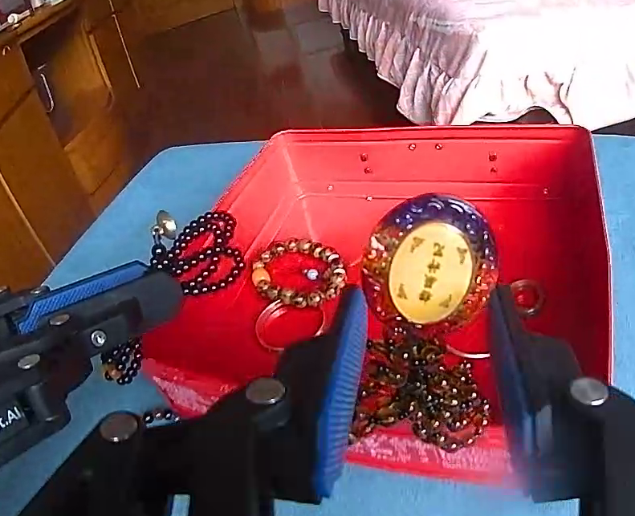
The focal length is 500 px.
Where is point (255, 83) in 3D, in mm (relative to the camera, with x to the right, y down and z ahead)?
(-322, -829, 2286)

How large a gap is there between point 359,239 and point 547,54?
28.32 inches

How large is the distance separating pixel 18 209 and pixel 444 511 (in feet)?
4.073

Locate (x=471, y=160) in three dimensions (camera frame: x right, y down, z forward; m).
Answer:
(0.115, -0.073, 0.354)

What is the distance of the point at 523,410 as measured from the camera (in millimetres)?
76

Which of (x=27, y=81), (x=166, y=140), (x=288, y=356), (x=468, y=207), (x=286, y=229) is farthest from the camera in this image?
(x=166, y=140)

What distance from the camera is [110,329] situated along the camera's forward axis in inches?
5.87

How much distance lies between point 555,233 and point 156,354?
280mm

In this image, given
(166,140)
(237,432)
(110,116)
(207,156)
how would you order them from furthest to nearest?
(166,140) > (110,116) > (207,156) > (237,432)

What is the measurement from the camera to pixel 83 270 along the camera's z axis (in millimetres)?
456

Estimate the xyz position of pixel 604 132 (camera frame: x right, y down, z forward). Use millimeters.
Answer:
(606, -259, 897)

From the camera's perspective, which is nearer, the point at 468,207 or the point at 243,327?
the point at 468,207

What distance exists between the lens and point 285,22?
305.3cm

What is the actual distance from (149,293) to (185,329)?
6.14 inches

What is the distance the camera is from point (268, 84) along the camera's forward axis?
2234mm

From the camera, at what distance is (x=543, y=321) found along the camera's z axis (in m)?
0.277

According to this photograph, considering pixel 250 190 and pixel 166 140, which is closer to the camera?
pixel 250 190

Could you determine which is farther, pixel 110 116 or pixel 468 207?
pixel 110 116

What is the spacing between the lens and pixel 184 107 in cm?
225.1

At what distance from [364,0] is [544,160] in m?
1.441

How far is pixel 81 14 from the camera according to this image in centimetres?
167.3

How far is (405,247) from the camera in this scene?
0.121 meters

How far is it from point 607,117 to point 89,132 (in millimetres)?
1583
